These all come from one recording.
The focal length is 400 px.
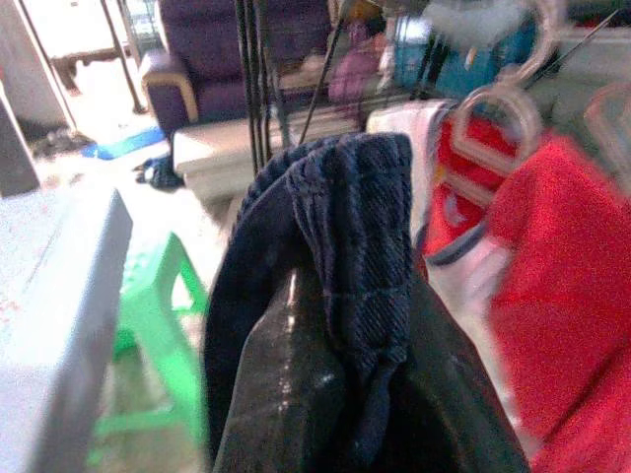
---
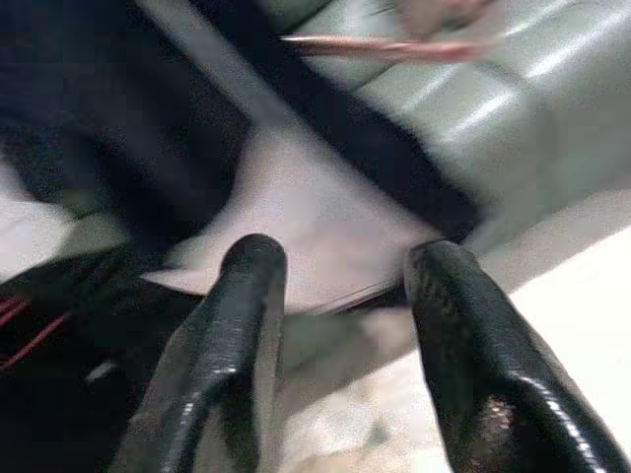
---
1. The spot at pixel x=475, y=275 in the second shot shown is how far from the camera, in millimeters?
75 millimetres.
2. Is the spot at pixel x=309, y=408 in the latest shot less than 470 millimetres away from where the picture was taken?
Nope.
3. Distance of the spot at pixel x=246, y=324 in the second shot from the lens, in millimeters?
62 millimetres.
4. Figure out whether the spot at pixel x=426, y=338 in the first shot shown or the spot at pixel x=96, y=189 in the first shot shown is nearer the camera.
The spot at pixel x=426, y=338 in the first shot shown.
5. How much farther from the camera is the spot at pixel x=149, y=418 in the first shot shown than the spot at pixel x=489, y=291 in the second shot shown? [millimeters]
740 millimetres.
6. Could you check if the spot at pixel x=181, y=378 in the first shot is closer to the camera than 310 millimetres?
Nope.
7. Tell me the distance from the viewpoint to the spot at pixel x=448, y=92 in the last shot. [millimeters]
829 millimetres.
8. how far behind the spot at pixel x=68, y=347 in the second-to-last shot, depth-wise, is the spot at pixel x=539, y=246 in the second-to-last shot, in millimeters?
125 millimetres.
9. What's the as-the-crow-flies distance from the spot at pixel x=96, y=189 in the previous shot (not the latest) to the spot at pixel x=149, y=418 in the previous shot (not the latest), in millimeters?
643 millimetres.
